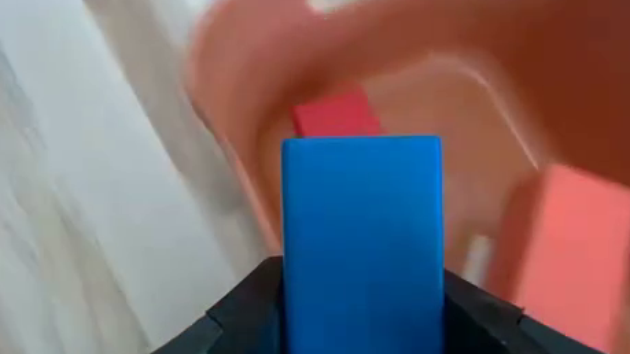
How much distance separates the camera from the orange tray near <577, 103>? 7.2 in or so.
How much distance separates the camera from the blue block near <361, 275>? 2.8 in or so.
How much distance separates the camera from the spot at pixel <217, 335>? 2.6 in or so.
